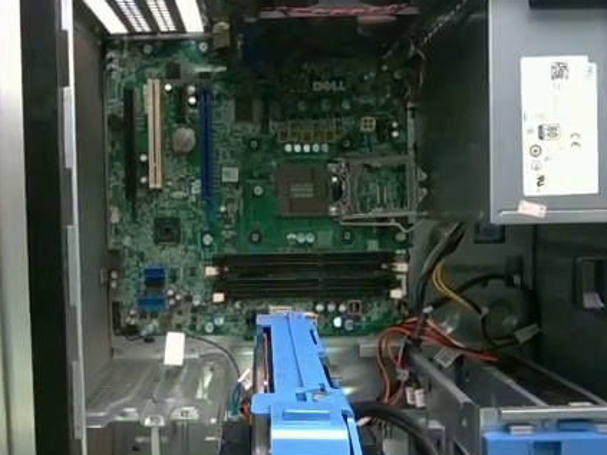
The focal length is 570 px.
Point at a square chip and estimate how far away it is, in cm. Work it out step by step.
Pixel: (302, 184)
Opposite edges: (302, 164), (302, 216)
Size in the image = 216 - 164 = 52 px
Actual size ~ 4.2 cm
Distance from the camera = focal length * actual size / size in the image = 570 * 4.2 / 52 = 46.0 cm
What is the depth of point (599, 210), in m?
0.320
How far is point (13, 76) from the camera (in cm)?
47.8
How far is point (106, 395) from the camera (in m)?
0.378
